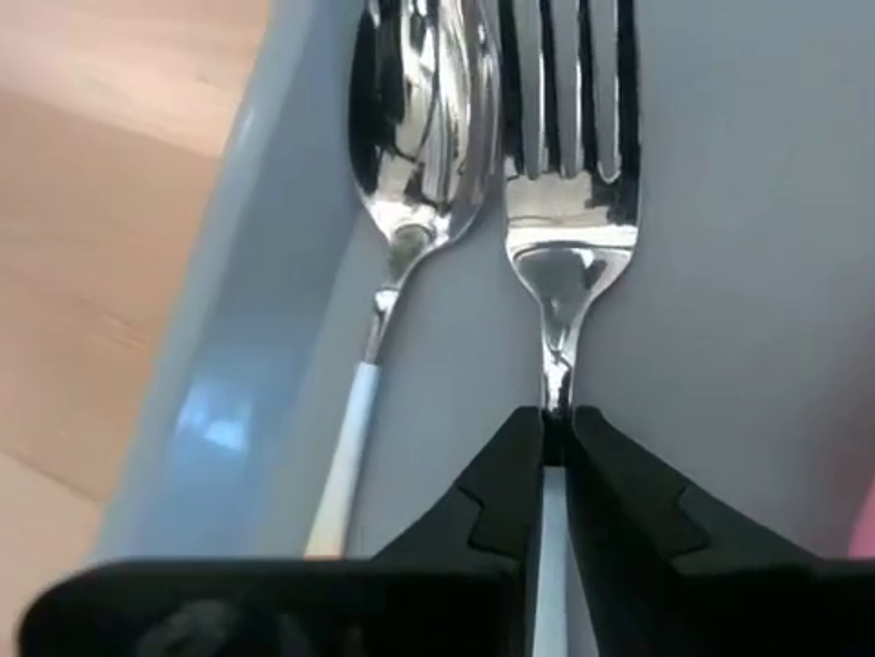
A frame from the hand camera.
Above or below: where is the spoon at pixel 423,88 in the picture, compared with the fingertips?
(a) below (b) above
b
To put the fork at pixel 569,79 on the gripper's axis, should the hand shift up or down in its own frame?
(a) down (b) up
b
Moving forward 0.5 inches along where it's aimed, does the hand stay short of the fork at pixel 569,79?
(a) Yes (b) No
a
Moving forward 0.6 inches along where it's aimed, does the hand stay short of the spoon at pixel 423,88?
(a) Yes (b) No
a
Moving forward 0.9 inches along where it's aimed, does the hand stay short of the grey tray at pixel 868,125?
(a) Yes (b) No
b
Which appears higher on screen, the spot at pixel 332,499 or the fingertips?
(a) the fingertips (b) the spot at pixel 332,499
a
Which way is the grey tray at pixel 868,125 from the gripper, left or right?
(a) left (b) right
b
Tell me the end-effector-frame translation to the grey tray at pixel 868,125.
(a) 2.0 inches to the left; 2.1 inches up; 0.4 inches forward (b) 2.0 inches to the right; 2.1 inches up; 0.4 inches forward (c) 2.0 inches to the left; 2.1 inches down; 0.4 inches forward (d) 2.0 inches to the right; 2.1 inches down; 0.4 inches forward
b
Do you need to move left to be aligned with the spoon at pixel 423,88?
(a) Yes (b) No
a
